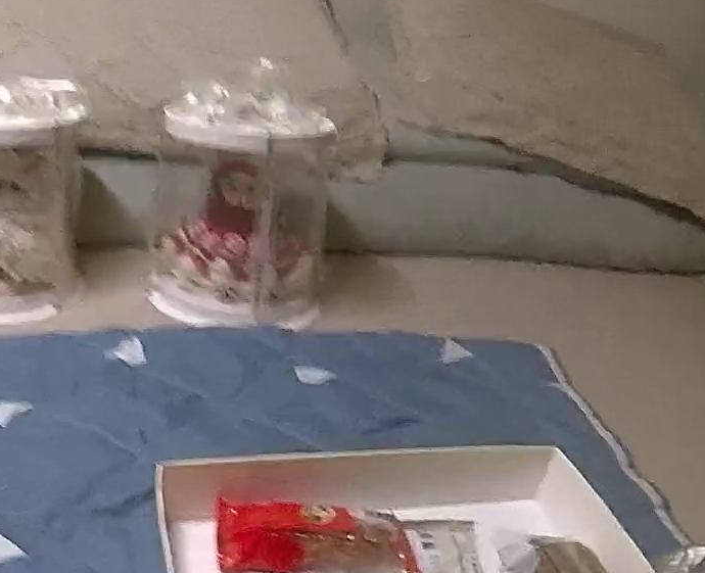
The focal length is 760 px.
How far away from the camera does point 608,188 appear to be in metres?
1.222

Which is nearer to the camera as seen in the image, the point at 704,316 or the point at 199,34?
the point at 199,34

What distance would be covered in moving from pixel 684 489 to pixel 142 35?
0.854 meters

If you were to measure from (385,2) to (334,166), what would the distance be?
452mm

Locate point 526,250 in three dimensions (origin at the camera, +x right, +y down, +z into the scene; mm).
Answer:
(275, -64, 1186)

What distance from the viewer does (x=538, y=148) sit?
1163 millimetres

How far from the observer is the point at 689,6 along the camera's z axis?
153.2 centimetres

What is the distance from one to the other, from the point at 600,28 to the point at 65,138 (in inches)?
44.53

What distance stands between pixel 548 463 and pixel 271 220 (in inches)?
14.66

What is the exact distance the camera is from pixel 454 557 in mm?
518

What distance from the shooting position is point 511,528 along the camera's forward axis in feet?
1.864

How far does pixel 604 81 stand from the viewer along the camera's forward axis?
1.258 meters

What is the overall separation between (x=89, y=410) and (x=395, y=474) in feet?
0.832

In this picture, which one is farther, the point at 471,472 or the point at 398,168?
the point at 398,168

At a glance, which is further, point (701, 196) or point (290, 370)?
point (701, 196)

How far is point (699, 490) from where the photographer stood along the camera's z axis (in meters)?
0.694

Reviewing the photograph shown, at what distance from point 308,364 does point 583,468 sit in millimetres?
275

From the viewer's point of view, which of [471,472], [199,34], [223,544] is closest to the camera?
[223,544]

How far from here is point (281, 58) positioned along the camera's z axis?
1052 millimetres

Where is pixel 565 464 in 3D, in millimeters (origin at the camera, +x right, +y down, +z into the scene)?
(173, 132, 583)

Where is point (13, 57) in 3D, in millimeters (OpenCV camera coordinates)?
(-403, -308, 871)

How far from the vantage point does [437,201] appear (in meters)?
1.114

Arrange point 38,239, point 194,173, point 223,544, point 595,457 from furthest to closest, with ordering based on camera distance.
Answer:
1. point 194,173
2. point 38,239
3. point 595,457
4. point 223,544
